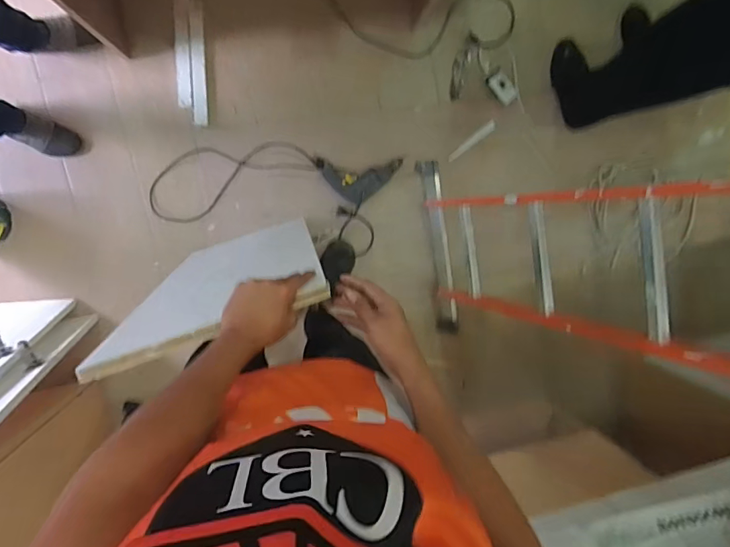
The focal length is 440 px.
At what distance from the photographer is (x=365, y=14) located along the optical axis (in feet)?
4.374

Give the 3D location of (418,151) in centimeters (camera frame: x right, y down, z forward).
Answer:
(17.5, -41.1, 145.5)

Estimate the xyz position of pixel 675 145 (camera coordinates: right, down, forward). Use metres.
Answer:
(1.073, -0.448, 1.537)

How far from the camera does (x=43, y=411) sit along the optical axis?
1.132 metres

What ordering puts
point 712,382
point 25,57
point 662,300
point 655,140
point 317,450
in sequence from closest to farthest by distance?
point 317,450, point 662,300, point 712,382, point 25,57, point 655,140

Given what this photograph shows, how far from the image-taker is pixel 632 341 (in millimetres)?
1634

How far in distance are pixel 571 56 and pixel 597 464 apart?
1278 mm

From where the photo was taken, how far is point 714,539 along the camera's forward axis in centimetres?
80.9

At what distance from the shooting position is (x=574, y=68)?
56.94 inches

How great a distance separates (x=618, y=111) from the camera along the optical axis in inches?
56.08

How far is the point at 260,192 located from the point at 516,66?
984 mm

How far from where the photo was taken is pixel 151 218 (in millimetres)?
1387

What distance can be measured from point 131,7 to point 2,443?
1.200 m

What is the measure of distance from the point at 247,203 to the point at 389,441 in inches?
44.57

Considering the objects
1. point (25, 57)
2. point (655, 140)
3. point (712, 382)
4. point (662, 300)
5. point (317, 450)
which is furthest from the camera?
point (655, 140)

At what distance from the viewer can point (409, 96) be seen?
1.446 m

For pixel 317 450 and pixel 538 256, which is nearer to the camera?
pixel 317 450

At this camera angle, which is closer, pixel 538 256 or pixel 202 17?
pixel 538 256

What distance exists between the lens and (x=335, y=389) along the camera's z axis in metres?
0.559

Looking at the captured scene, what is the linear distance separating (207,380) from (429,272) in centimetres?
109.4

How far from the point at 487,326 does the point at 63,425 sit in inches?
52.13

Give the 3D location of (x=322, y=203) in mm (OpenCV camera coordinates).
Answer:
(-143, -234, 1429)

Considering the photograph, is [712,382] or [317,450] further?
[712,382]
